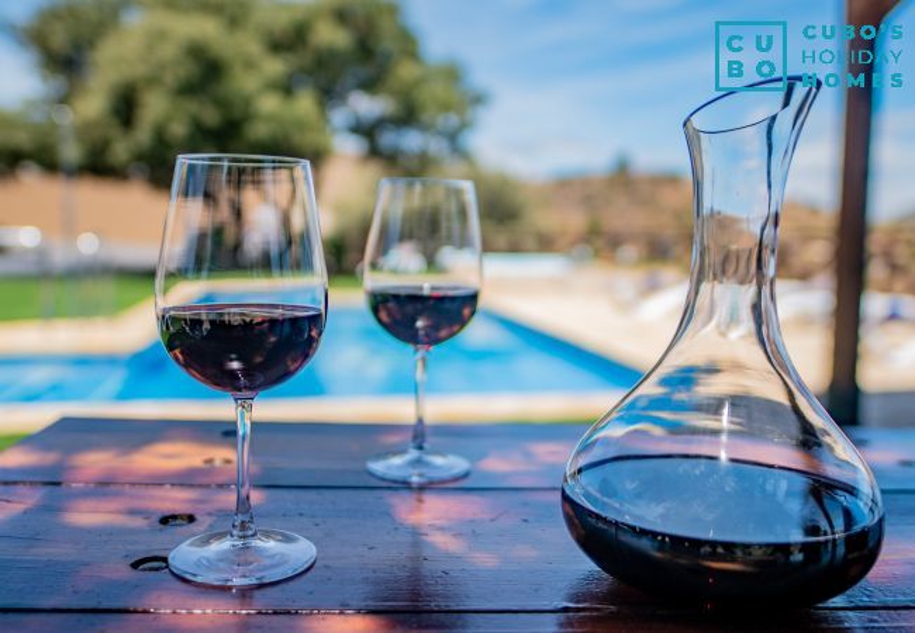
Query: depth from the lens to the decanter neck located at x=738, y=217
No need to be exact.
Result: It's 61cm away.
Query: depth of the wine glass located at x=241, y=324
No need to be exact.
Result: It's 65cm away.
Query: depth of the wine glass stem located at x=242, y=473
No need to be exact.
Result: It's 64cm away.
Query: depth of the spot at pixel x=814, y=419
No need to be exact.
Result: It's 63cm away.
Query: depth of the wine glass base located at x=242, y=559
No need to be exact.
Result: It's 63cm away.
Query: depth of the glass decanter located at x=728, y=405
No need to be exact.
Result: It's 62cm away.
